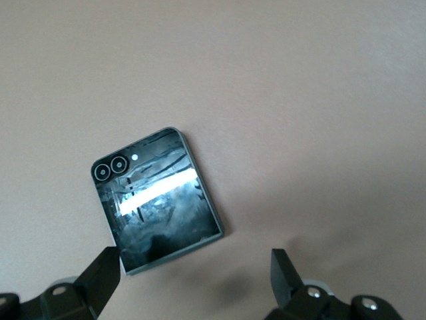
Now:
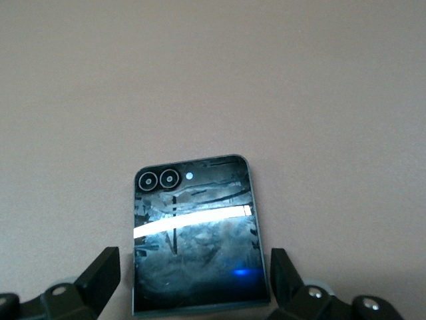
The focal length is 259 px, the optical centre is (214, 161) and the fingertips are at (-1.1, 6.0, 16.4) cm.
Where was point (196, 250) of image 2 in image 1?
[157, 214]
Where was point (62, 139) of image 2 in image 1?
[17, 156]
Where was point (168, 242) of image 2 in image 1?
[134, 215]
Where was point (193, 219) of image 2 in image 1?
[148, 192]
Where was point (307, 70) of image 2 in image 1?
[214, 25]
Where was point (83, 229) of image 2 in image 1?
[67, 225]
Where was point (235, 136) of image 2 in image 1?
[166, 108]
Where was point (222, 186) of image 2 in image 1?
[163, 157]
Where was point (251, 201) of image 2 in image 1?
[190, 162]
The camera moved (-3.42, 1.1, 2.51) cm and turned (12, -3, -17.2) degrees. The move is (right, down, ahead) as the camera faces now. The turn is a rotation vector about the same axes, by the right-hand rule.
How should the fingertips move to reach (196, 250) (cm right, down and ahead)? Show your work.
Same point in image 1: (157, 214)
Lens distortion: small
Corrected for the turn = (157, 214) rotated by (-12, 3, 17.2) degrees = (146, 253)
Shift in x = 146 - 196 = -50 px
Pixels from centre = 146 - 214 = -68 px
Depth = (focal length * move right - pixels from centre * move ahead) / shift = (259 * (-3.42) - (-68) * 2.51) / (-50) = (-885.78 - (-170.68)) / (-50) = -715.1 / (-50) = 14.3 cm
Right of the camera = (x - centre x) * depth / focal length = (196 - 214) * 14.3 / 259 = -1.0 cm
Down from the camera = (y - centre y) * depth / focal length = (250 - 161) * 14.3 / 259 = 4.9 cm
From the fingertips = (right, down, depth) - fingertips = (-1.0, 4.9, 14.3) - (-1.1, 6.0, 16.4) = (0.1, -1.1, -2.1) cm
Between the fingers? maybe
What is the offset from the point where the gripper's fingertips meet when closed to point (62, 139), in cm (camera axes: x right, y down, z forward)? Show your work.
Same point in image 1: (17, 156)
Lens distortion: small
Corrected for the turn = (17, 156) rotated by (-12, 3, 17.2) degrees = (40, 155)
Shift in x = 40 - 62 = -22 px
Pixels from centre = 40 - 214 = -174 px
Depth = (focal length * move right - pixels from centre * move ahead) / shift = (259 * (-3.42) - (-174) * 2.51) / (-22) = (-885.78 - (-436.74)) / (-22) = -449.04 / (-22) = 20.4 cm
Right of the camera: about -12.2 cm
Down from the camera: about -1.7 cm
From the fingertips = (right, down, depth) - fingertips = (-12.2, -1.7, 20.4) - (-1.1, 6.0, 16.4) = (-11.1, -7.7, 4.0) cm
Between the fingers? no
